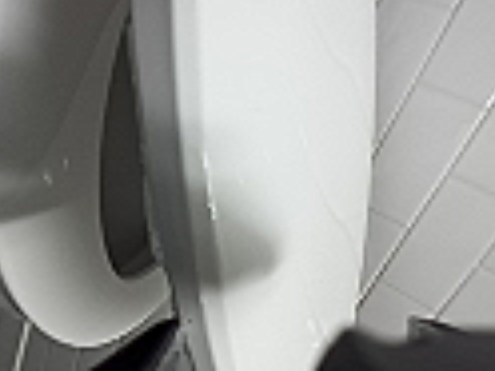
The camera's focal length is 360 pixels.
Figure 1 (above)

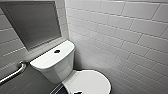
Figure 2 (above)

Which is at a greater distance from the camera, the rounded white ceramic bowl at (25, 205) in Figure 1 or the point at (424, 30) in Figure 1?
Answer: The point at (424, 30) in Figure 1.
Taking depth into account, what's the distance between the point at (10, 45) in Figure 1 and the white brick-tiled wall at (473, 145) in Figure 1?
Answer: 446 millimetres.
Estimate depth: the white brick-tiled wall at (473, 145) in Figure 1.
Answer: 416 millimetres.
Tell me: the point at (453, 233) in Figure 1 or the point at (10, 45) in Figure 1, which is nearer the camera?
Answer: The point at (10, 45) in Figure 1.
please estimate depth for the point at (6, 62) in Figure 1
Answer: 139 millimetres.
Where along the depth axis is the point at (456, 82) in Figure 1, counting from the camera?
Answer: 413 millimetres.
